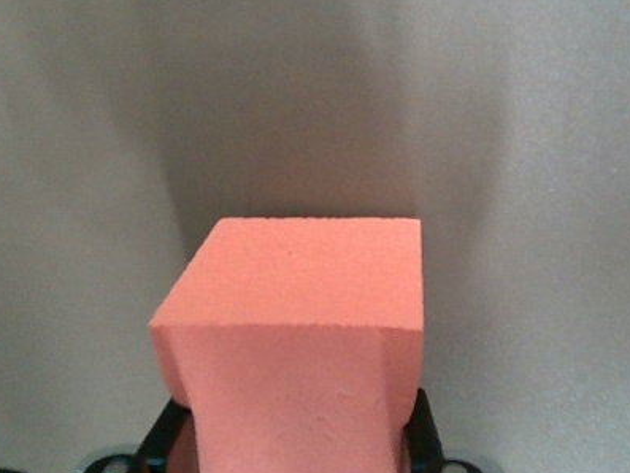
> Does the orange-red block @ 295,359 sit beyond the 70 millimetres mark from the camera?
yes
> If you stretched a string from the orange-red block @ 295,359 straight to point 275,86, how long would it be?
approx. 81 millimetres
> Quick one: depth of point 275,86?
approx. 172 millimetres
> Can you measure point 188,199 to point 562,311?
approx. 118 millimetres
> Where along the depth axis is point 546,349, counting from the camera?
approx. 186 millimetres
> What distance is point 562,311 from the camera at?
approx. 181 millimetres
